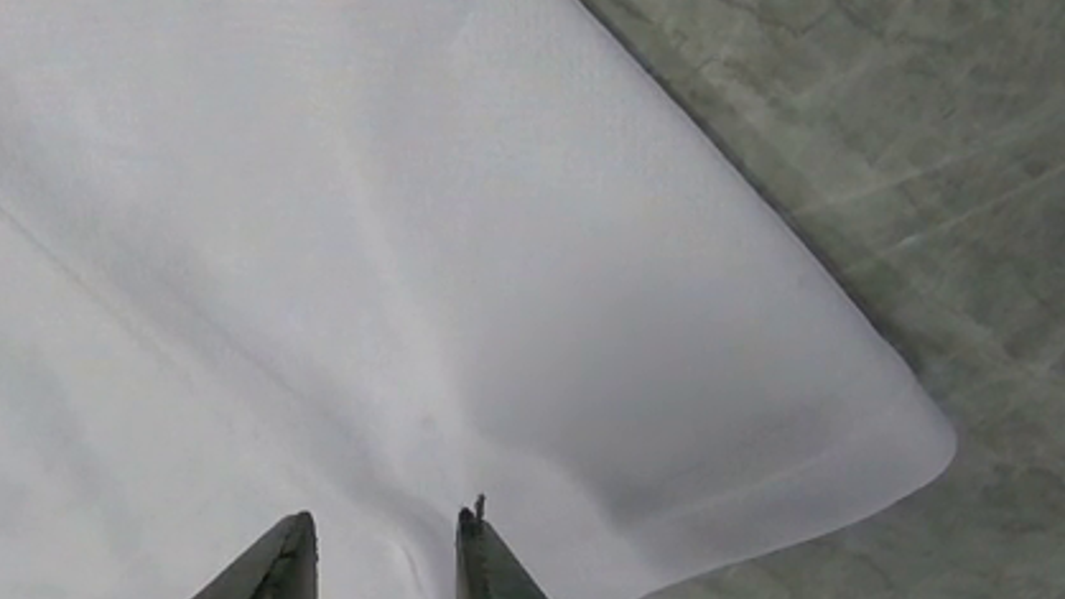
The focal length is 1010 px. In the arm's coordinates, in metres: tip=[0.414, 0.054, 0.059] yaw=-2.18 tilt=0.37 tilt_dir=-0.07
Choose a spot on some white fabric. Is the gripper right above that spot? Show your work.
White fabric: pixel (95, 192)
Where the gripper would land: (438, 388)
Gap right in the picture ≈ -0.062 m
Gap up in the picture ≈ 0.035 m
Picture right, in the arm's axes = (cos(yaw), sin(yaw)) = (cos(-2.18), sin(-2.18)) = (-0.572, -0.820)
Picture up, in the arm's axes = (-sin(yaw), cos(yaw)) = (0.820, -0.572)
Move = gap right × picture right + gap up × picture up = -0.062 × (-0.572, -0.820) + 0.035 × (0.820, -0.572) = (0.064, 0.031) m
New position = tip + move = (0.414, 0.054) + (0.064, 0.031) = (0.478, 0.085) m
Length of the move = √(0.064² + 0.031²) = 0.071 m
Lined up (within 0.02 m)? 0.071 ≥ 0.02, so no
